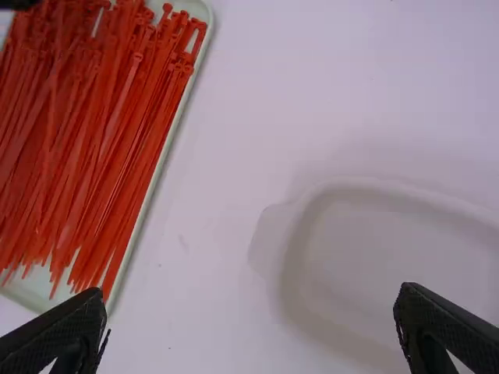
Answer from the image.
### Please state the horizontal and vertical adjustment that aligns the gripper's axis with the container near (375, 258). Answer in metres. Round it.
0.11 metres right, 0.10 metres down

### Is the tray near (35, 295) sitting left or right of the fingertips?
left

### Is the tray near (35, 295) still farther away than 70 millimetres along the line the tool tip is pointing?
yes

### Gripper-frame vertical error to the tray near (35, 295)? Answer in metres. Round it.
0.18 metres down

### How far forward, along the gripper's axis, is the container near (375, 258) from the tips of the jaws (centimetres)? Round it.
14 centimetres

